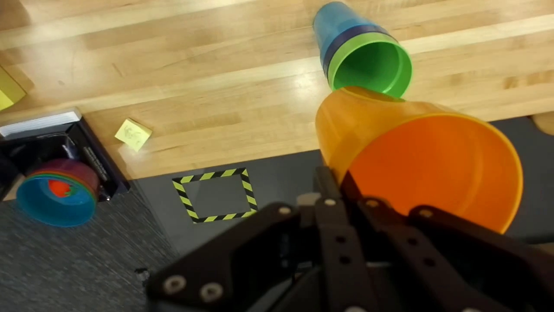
Question: Which is further into the scene, pixel (395, 151) or pixel (14, 278)?
Answer: pixel (14, 278)

Question: Which is further into the scene, pixel (107, 15) or pixel (336, 253)?
Answer: pixel (107, 15)

Question: Which is further into the scene, pixel (426, 57) or pixel (45, 251)?
Answer: pixel (45, 251)

